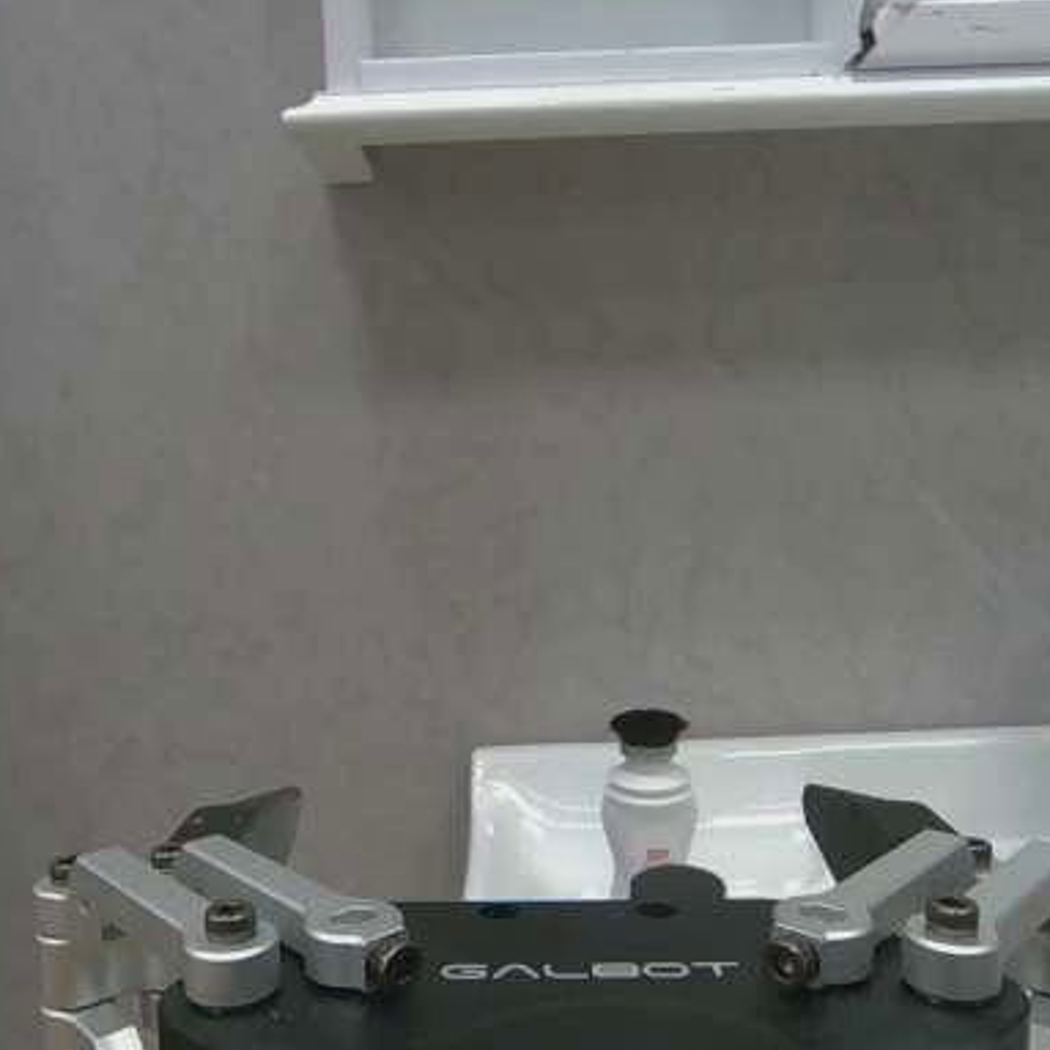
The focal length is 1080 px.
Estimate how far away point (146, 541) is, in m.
0.696
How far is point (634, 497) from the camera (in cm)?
68.7
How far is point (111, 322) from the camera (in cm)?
67.8
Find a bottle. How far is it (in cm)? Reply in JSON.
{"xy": [651, 807], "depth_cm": 47.7}
